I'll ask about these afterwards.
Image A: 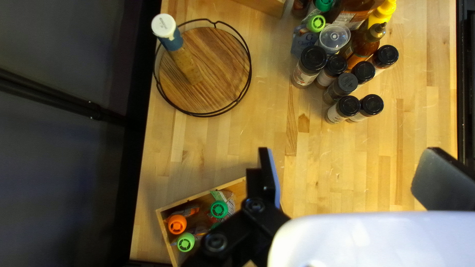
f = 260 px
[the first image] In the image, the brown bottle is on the right.
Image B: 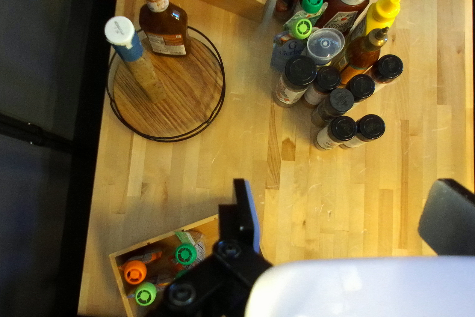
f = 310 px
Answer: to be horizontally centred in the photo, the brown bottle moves right.
